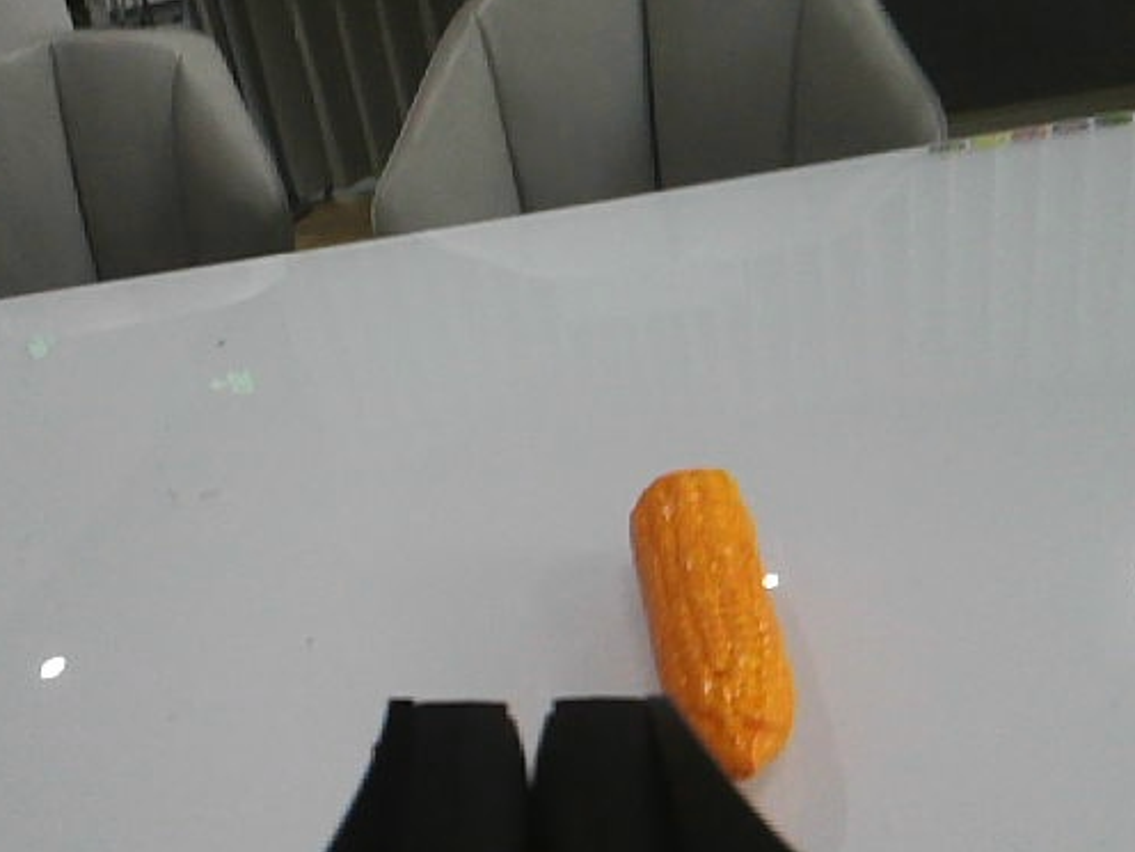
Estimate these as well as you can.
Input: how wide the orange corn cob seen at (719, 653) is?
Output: 1.5 inches
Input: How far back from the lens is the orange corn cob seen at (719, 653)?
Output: 13.1 inches
